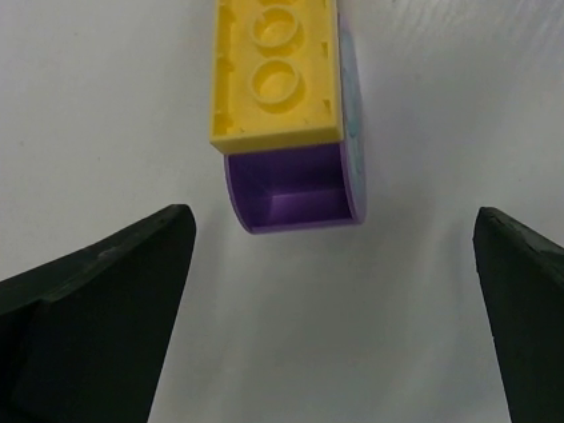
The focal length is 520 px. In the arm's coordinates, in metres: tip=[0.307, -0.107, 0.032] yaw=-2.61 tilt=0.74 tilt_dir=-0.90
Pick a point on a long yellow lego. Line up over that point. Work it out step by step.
Long yellow lego: pixel (275, 74)
Where the gripper would land: (331, 219)
Gap right in the picture: about -0.012 m
Gap up in the picture: about 0.041 m
Picture right, in the arm's axes = (cos(yaw), sin(yaw)) = (cos(-2.61), sin(-2.61)) = (-0.862, -0.507)
Picture up, in the arm's axes = (-sin(yaw), cos(yaw)) = (0.507, -0.862)
Move = gap right * picture right + gap up * picture up = -0.012 * (-0.862, -0.507) + 0.041 * (0.507, -0.862) = (0.031, -0.029) m
New position = tip + move = (0.307, -0.107) + (0.031, -0.029) = (0.338, -0.136) m
Distance to move = sqrt(0.031^2 + (-0.029)^2) = 0.042 m
Lined up before the move (within 0.02 m)? 0.042 >= 0.02, so no
